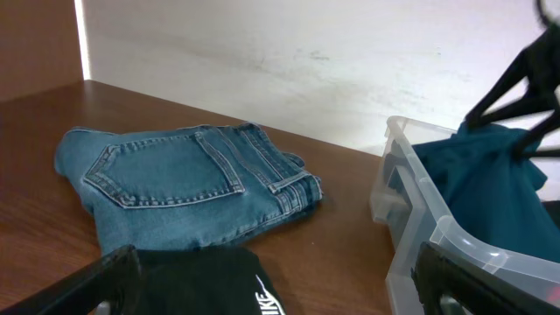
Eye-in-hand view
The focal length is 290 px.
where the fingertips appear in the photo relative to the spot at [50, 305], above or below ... above
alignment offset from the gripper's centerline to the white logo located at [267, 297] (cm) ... left by 1, down by 13
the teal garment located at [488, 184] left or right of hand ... right
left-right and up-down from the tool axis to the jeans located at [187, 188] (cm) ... left by 10, down by 9
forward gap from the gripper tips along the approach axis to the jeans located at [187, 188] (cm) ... 19
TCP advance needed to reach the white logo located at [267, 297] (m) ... 0.09
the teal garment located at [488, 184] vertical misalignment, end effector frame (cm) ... down by 8
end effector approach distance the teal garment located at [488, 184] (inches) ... 7
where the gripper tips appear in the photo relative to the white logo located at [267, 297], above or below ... above
